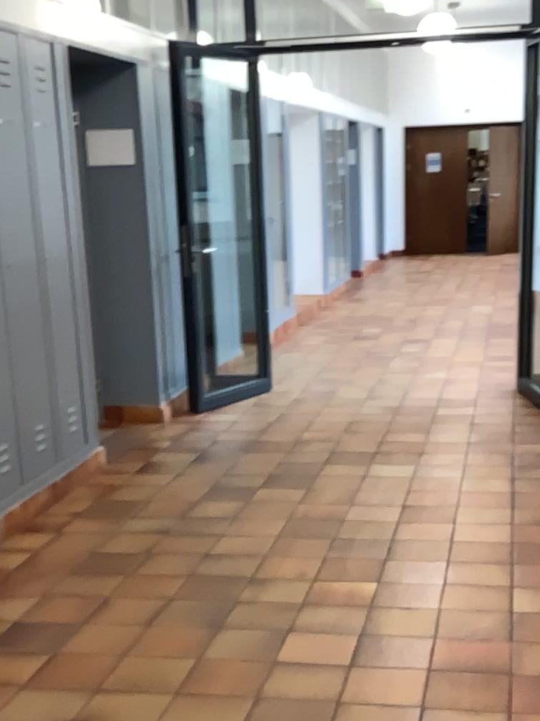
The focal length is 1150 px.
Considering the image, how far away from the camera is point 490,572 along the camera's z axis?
4.29 meters

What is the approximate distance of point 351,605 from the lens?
403 cm

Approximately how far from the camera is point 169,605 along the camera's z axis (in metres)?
4.09

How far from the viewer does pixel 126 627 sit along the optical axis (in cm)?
392
